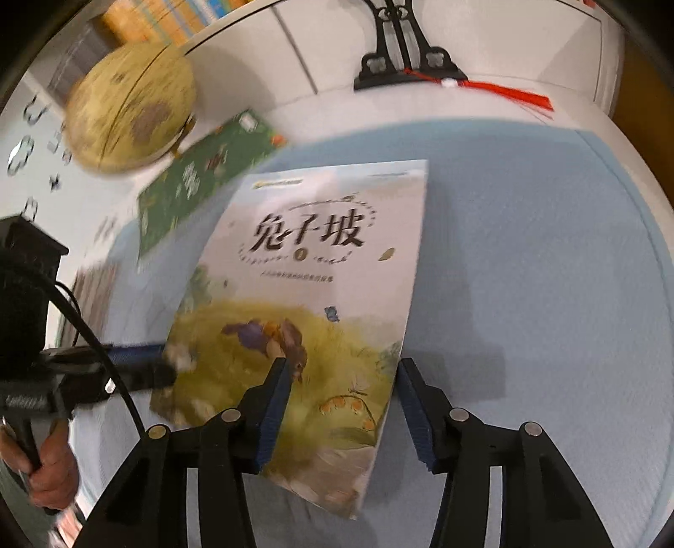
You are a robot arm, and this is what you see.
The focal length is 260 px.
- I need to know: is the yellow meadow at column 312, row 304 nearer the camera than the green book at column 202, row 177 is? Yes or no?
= Yes.
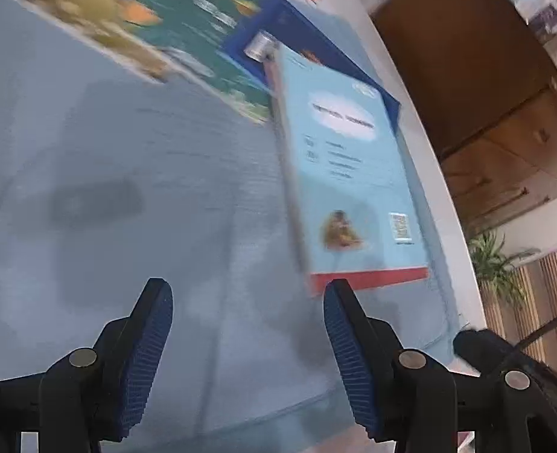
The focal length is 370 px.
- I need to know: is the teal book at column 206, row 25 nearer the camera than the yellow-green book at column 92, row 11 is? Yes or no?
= No.
